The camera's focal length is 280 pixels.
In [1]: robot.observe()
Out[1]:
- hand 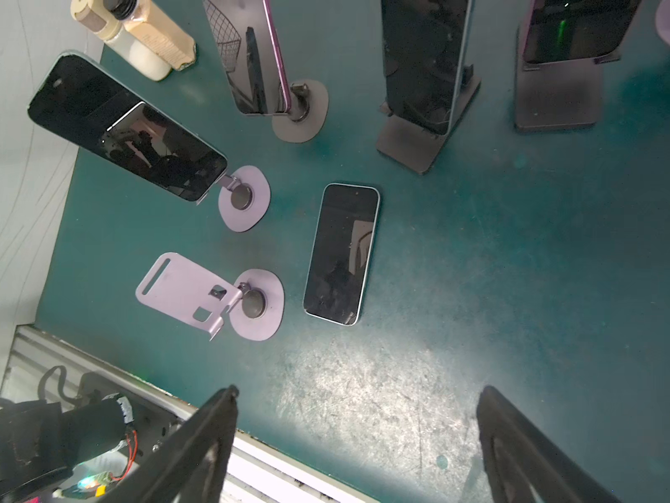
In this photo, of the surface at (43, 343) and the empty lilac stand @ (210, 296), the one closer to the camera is the empty lilac stand @ (210, 296).
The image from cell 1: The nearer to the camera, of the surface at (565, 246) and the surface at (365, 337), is the surface at (565, 246).
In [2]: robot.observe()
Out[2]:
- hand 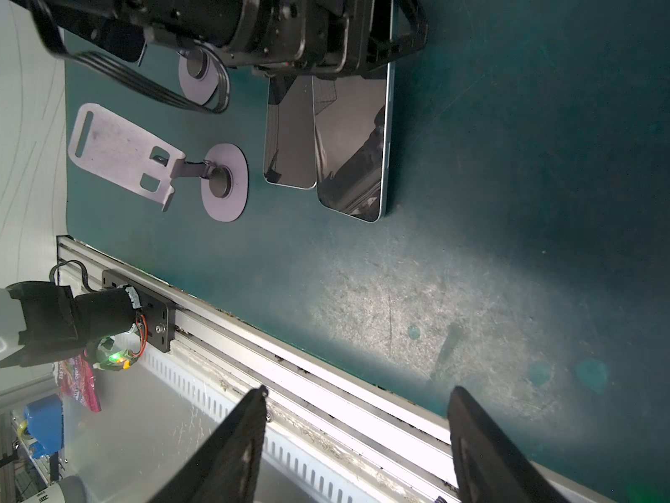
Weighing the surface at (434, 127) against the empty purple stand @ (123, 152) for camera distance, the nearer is the surface at (434, 127).
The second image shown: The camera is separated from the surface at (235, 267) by 0.338 metres.
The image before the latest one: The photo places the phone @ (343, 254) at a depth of 0.322 metres.
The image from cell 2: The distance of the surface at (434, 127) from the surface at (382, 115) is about 0.039 metres.
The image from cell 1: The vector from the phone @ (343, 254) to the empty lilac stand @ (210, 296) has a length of 0.146 metres.
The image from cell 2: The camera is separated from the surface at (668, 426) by 0.145 metres.
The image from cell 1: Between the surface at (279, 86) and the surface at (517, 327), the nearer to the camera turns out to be the surface at (517, 327).
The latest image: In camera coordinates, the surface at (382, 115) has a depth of 0.202 metres.
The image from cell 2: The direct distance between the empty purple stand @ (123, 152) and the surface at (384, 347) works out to 0.283 metres.
